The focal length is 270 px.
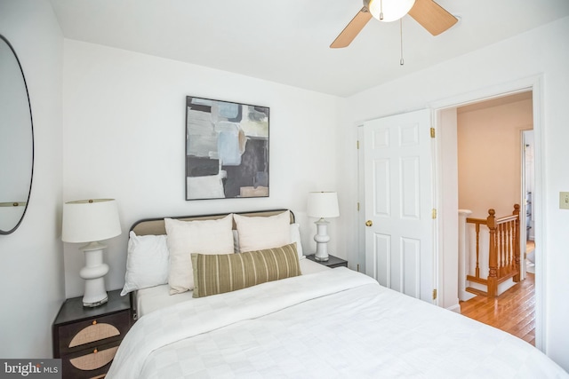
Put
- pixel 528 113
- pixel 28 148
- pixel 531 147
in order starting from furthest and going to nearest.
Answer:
pixel 531 147 → pixel 528 113 → pixel 28 148

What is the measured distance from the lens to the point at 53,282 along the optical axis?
1762 mm

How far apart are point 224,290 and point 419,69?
265cm

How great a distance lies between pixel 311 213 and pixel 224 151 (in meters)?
1.13

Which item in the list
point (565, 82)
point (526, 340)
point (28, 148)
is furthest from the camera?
point (526, 340)

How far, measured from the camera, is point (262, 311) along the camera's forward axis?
62.6 inches

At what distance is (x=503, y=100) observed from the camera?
3.88 metres

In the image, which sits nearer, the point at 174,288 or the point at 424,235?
the point at 174,288

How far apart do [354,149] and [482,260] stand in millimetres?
2359

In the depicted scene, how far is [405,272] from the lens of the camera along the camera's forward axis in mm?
2791

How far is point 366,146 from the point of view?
309cm

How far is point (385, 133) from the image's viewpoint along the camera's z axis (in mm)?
2914

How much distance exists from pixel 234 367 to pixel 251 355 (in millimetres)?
101

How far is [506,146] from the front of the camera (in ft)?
13.7

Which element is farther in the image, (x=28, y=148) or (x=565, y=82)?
(x=565, y=82)

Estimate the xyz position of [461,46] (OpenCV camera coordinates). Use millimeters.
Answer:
(1425, -1150, 2178)

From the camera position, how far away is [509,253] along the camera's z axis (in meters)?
3.83

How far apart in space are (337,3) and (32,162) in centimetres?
192

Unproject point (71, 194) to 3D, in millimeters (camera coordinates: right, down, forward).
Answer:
(-1643, 41, 2092)

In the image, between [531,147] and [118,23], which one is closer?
[118,23]

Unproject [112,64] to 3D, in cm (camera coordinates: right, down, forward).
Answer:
(-141, -103, 222)

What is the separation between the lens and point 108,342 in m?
1.85

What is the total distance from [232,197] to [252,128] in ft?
2.50
